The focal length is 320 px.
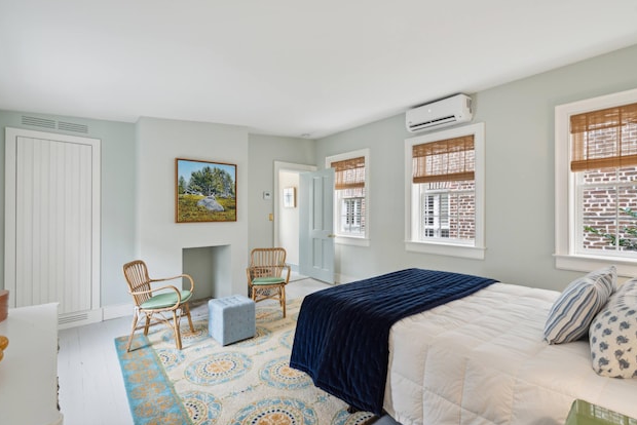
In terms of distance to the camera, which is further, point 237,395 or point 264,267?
point 264,267

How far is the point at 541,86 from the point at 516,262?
175 cm

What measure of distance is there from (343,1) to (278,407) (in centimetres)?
266

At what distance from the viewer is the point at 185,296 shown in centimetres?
336

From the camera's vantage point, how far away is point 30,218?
147 inches

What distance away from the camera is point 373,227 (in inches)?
191

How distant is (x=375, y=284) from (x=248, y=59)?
2.17 m

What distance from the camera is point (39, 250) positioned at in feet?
12.4

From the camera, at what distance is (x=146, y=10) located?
1.99m

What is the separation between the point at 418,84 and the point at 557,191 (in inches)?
65.8

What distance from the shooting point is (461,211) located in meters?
3.86

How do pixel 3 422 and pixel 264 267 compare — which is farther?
pixel 264 267

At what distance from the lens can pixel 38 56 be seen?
2.54m

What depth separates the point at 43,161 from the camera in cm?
380

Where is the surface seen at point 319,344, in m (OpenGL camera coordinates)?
(0.01, -0.92, -2.25)

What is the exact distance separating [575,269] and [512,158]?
120cm

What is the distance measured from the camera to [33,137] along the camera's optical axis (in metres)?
3.75

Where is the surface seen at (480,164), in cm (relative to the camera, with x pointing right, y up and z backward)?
(180, 53, -356)

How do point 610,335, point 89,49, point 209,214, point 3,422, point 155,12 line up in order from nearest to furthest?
point 3,422
point 610,335
point 155,12
point 89,49
point 209,214

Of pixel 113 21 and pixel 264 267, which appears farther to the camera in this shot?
pixel 264 267

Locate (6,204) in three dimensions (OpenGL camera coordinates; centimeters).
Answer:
(-347, 9, -361)

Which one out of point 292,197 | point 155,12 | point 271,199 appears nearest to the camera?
point 155,12

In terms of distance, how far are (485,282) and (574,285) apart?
1011mm
